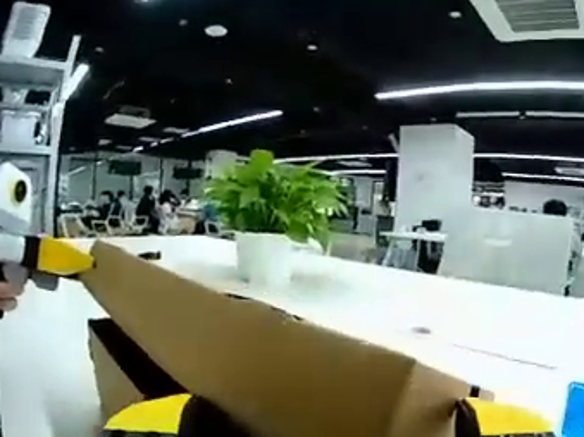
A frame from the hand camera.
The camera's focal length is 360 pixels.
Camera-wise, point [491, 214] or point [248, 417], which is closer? Point [248, 417]
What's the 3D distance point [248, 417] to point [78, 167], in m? Approx. 6.5 m
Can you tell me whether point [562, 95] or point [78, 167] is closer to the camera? Point [562, 95]
